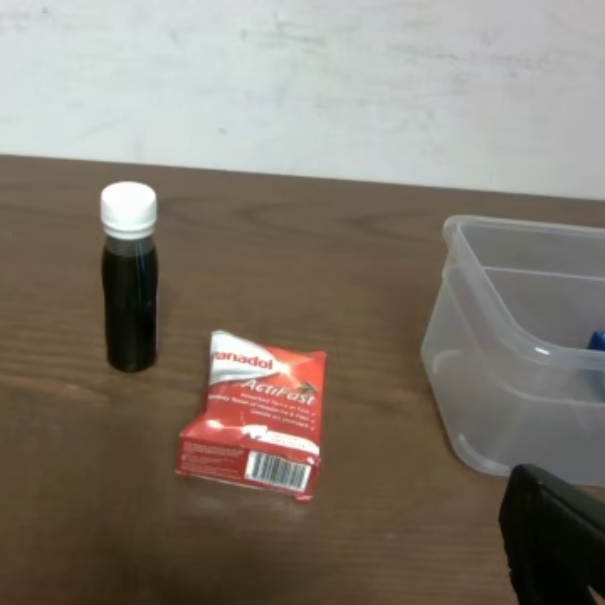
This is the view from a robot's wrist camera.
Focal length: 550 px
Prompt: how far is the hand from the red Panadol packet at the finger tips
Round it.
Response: 17 cm.

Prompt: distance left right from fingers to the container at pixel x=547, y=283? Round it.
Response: Right by 19 cm.

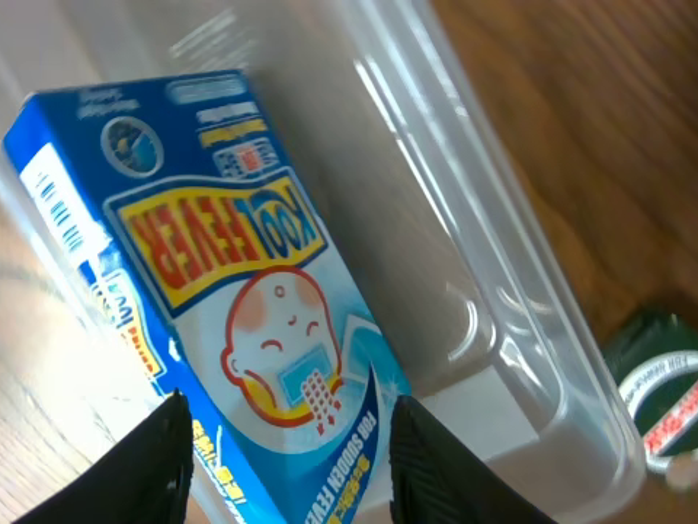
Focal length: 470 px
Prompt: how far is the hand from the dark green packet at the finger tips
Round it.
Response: 20 cm.

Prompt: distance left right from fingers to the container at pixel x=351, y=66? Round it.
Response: Right by 3 cm.

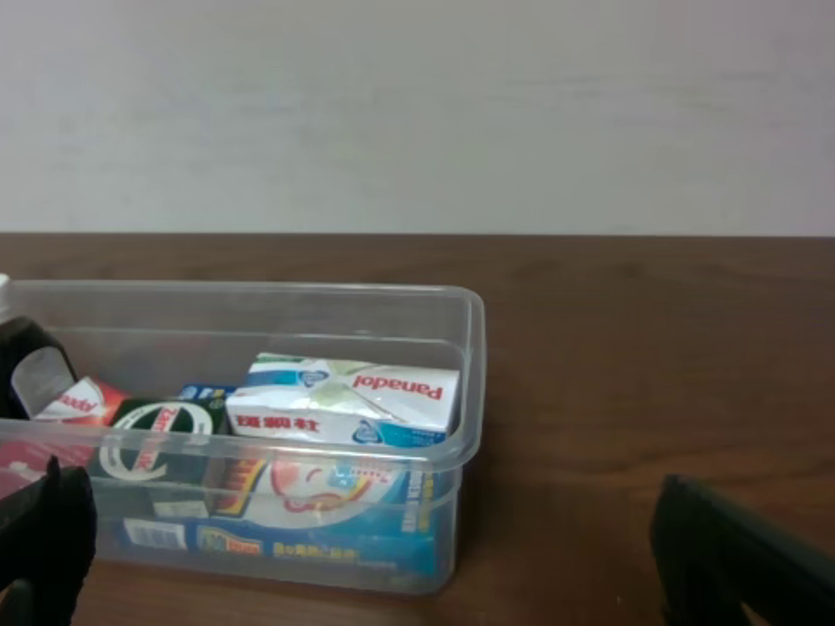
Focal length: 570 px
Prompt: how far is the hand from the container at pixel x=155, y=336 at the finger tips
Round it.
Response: 30 cm.

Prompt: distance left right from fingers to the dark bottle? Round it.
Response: Left by 21 cm.

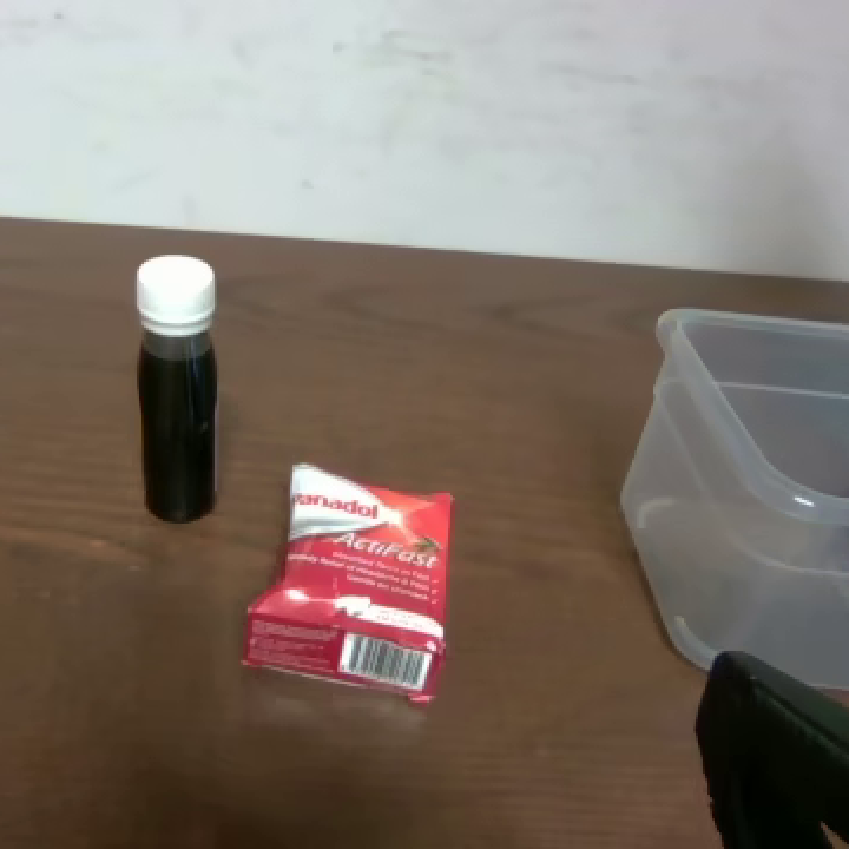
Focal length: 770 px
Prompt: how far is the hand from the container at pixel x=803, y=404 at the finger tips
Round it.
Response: 32 cm.

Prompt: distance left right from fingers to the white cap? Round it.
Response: Left by 5 cm.

